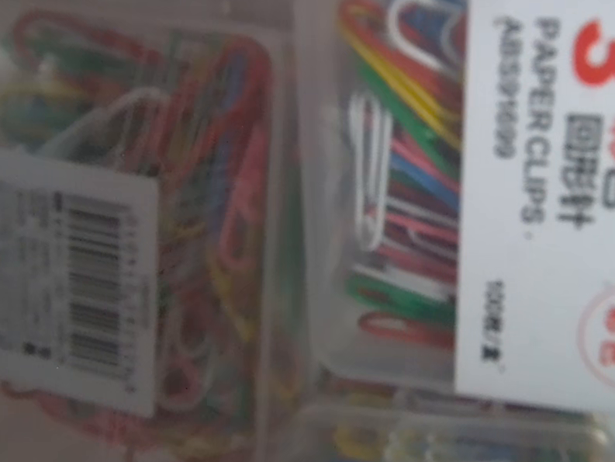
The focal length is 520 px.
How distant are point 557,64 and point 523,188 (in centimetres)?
1.2

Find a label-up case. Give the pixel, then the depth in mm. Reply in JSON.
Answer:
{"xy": [612, 199], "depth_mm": 47}

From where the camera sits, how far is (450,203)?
5.8 centimetres

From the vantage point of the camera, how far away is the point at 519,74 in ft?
0.159

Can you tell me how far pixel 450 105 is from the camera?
0.056 metres

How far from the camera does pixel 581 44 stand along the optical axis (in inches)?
1.77

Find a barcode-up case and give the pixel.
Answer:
[112, 230]

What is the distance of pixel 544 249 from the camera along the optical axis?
0.052 meters

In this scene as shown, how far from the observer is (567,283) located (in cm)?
5.2

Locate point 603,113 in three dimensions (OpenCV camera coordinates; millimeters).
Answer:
(29, -11, 46)

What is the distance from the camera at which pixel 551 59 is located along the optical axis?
0.047 meters

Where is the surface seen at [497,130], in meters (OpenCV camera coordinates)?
(0.020, -0.010, 0.051)

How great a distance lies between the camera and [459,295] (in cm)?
5.8
